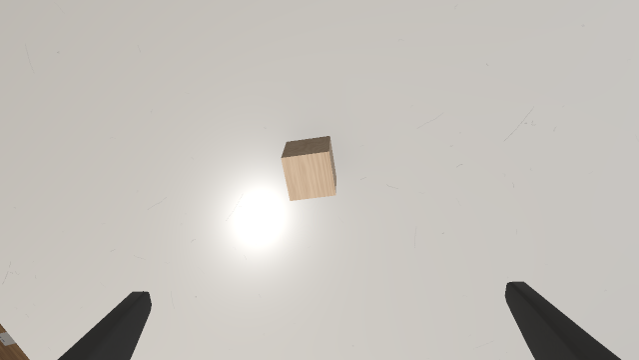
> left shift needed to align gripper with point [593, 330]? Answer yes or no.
no
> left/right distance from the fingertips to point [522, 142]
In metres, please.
0.111 m right
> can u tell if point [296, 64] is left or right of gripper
left
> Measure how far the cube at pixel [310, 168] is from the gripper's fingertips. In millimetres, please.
about 109 mm
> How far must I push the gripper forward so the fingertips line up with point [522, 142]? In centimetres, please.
about 12.9 cm
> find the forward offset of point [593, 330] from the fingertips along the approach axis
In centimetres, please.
about 13.2 cm
